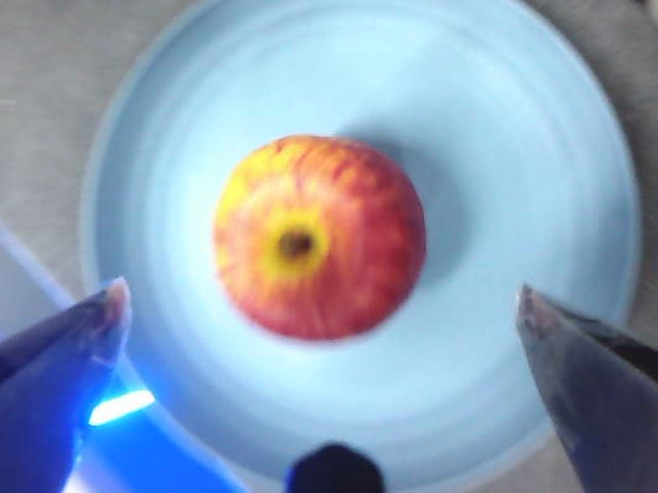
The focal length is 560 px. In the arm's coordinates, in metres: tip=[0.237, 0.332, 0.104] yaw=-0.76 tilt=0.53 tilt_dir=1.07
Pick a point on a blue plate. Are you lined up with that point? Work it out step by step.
Blue plate: pixel (517, 118)
Spot straight below the gripper: (338, 295)
Gap right in the picture ≈ 0.060 m
Gap up in the picture ≈ 0.064 m
Picture right, in the arm's axes = (cos(yaw), sin(yaw)) = (cos(-0.76), sin(-0.76)) = (0.725, -0.689)
Picture up, in the arm's axes = (-sin(yaw), cos(yaw)) = (0.689, 0.725)
Move = gap right × picture right + gap up × picture up = 0.060 × (0.725, -0.689) + 0.064 × (0.689, 0.725) = (0.088, 0.005) m
Goal = tip + move = (0.237, 0.332) + (0.088, 0.005) = (0.325, 0.337) m
Distance to move = √(0.088² + 0.005²) = 0.088 m
Lined up (within 0.02 m)? 0.088 ≥ 0.02, so no
